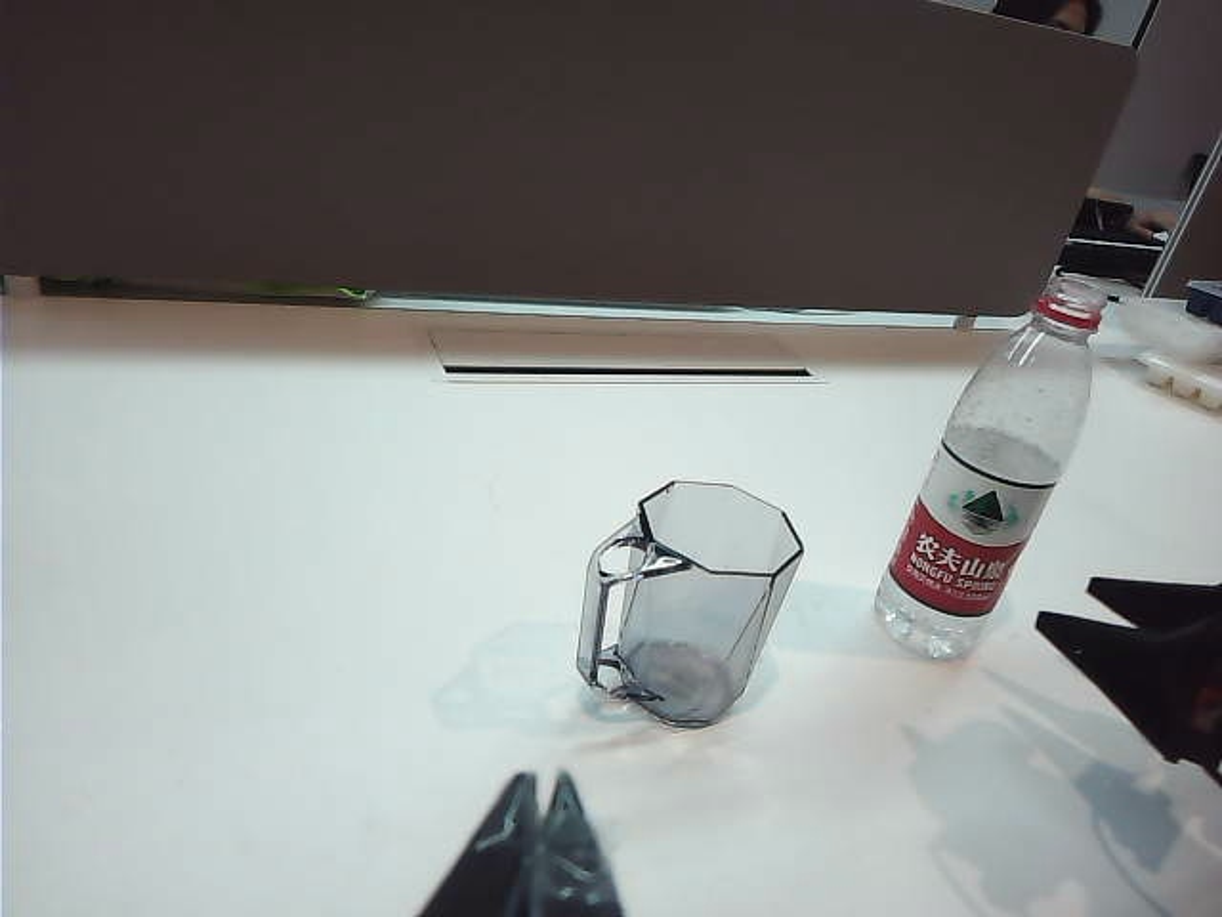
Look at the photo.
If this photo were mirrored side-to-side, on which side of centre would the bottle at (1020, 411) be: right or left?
left
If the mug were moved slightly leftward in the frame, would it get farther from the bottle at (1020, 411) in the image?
yes
